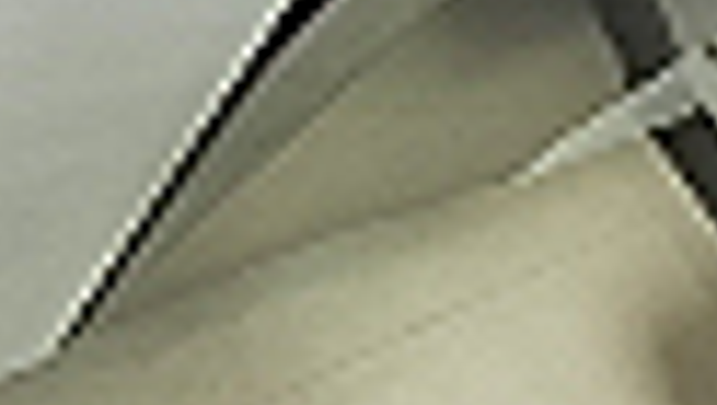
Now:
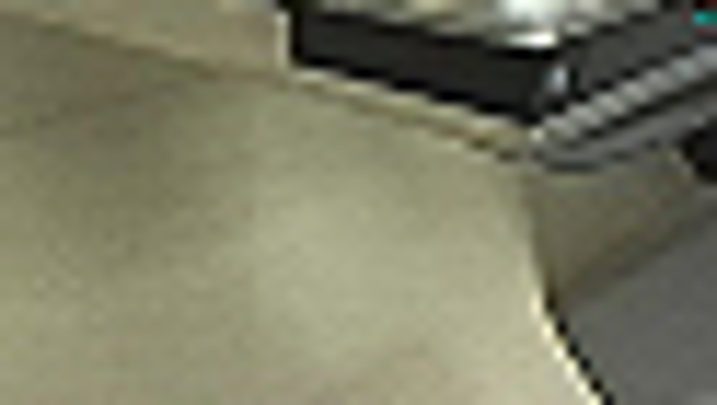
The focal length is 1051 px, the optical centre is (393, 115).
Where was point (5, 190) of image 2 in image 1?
hidden
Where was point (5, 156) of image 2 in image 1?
hidden
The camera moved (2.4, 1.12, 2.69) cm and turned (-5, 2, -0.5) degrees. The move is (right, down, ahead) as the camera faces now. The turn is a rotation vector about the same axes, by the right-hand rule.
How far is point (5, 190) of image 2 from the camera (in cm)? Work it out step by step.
In image 1: hidden, so can't triangulate
Depth by eye: about 102.8 cm
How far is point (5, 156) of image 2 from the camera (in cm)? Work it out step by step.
In image 1: hidden, so can't triangulate
Depth by eye: about 104.7 cm
